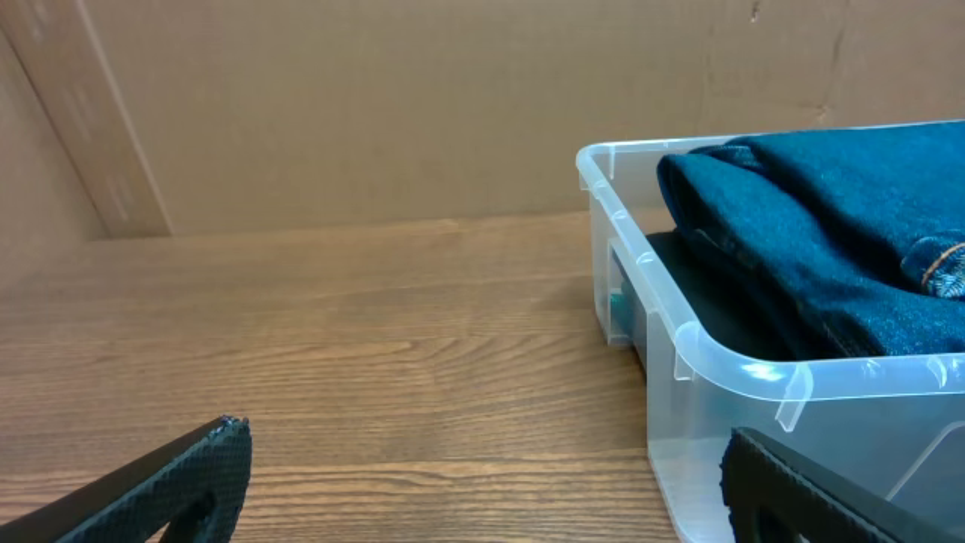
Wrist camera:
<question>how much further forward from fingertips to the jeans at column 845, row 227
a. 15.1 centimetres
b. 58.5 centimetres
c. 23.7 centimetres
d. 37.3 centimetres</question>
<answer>a.</answer>
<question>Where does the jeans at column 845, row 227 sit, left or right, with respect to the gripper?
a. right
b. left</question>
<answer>a.</answer>
